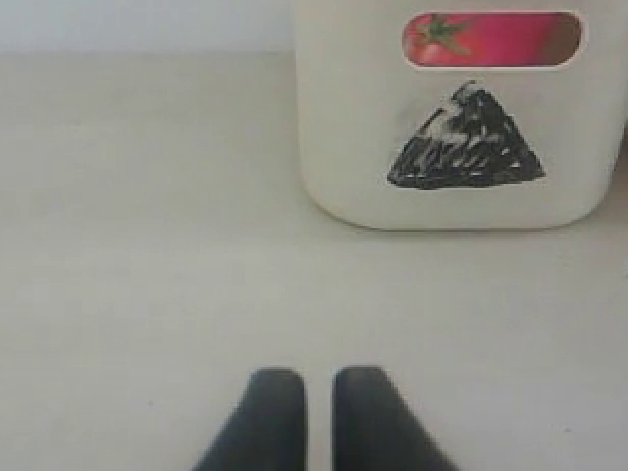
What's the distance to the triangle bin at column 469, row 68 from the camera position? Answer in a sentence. The camera is separated from the triangle bin at column 469, row 68 by 17.1 inches.
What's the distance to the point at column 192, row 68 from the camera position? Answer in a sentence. The camera is separated from the point at column 192, row 68 by 26.0 inches.
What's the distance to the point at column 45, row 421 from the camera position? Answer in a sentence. The camera is separated from the point at column 45, row 421 by 15.3 inches.
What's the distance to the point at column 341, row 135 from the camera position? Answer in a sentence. The camera is separated from the point at column 341, row 135 by 18.2 inches.
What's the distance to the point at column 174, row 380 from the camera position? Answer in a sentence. The camera is separated from the point at column 174, row 380 by 16.0 inches.
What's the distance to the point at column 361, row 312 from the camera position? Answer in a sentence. The camera is separated from the point at column 361, row 312 by 17.5 inches.
